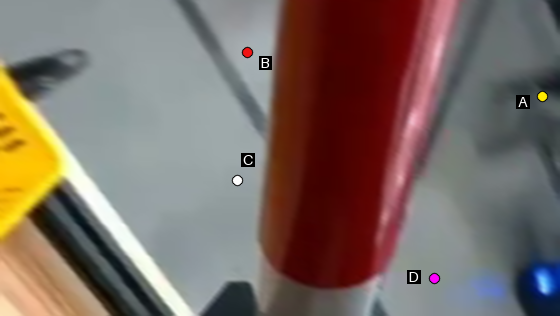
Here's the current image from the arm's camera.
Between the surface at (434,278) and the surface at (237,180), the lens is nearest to the surface at (237,180).
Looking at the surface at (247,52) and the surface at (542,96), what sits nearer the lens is the surface at (247,52).
